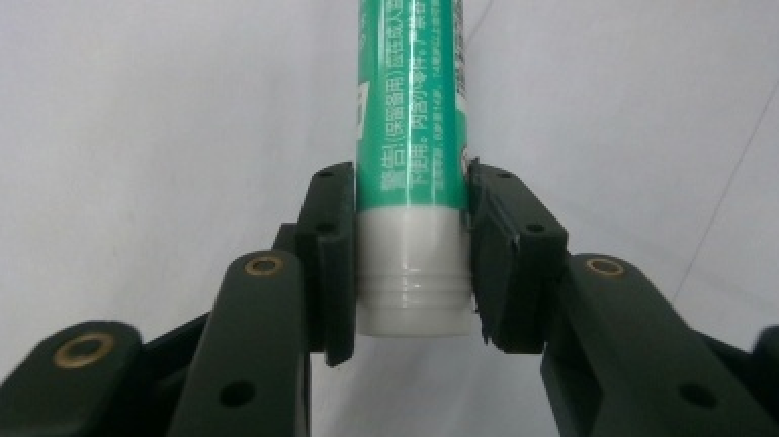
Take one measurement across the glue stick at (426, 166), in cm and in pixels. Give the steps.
Actual size ~ 2.3 cm
Opposite edges: (359, 169), (464, 165)
Apparent size = sqrt((464 - 359)**2 + (169 - 165)**2) = 105 px
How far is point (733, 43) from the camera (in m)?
0.138
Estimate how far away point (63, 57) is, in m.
0.154
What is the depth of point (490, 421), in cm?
12.8
